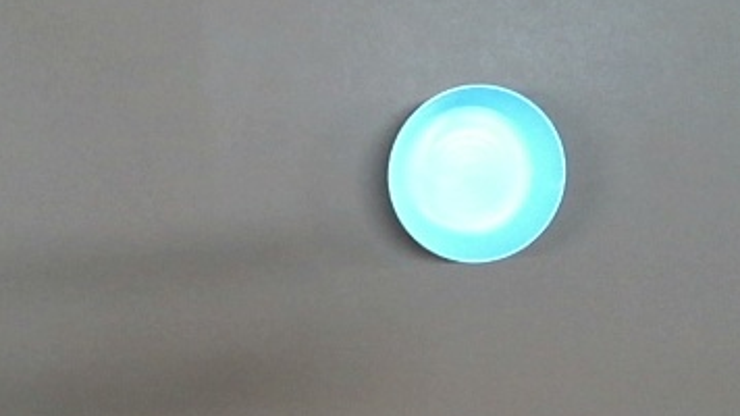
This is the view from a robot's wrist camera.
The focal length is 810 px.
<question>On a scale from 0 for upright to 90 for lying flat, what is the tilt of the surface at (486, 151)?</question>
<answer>86 deg</answer>
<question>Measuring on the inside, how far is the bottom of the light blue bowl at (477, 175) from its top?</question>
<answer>2cm</answer>
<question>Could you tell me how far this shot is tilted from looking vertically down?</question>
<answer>5 deg</answer>
